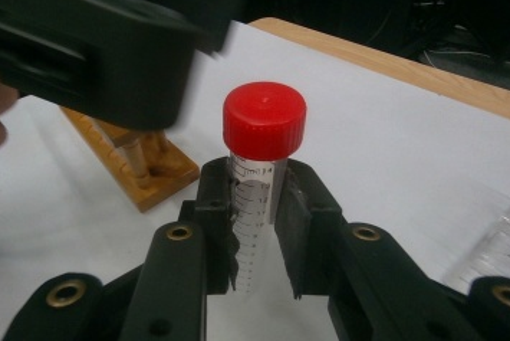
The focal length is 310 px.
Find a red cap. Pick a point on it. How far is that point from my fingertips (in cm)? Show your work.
Where the fingertips would meet: pixel (248, 186), depth ≈ 11.2 cm
Red cap: pixel (265, 107), depth ≈ 6.4 cm
Forward = object depth - fingertip depth = 6.4 - 11.2 = -4.8 cm
Right of the fingertips ≈ 0.0 cm
Down from the fingertips ≈ -1.9 cm
Total distance = √(forward² + right² + down²) = √((-4.8)² + 0.0² + (-1.9)²) = 5.2 cm
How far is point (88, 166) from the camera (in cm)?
33.8
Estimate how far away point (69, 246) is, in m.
0.265
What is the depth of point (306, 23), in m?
1.520
